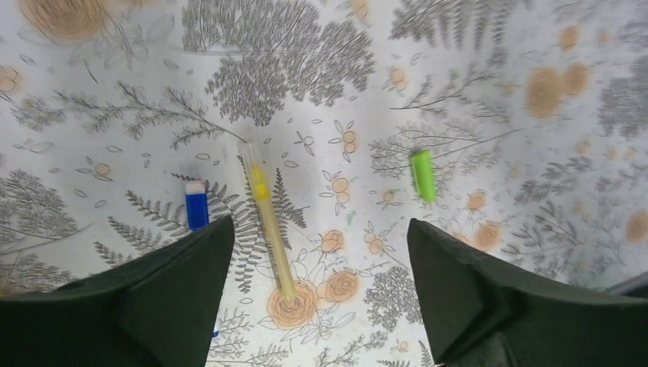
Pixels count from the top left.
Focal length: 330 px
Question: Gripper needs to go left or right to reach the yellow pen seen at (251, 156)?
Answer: left

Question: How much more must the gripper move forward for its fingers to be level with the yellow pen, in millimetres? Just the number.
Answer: 80

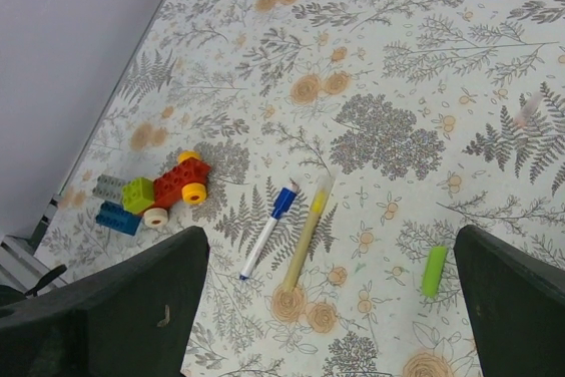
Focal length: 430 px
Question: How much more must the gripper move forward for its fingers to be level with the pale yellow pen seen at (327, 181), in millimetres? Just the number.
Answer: 203

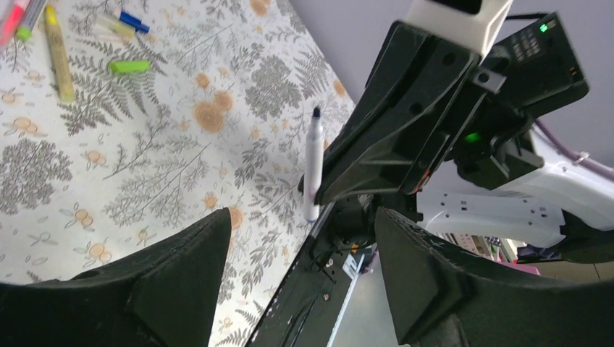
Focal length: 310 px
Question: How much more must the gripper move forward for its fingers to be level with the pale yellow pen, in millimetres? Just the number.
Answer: 228

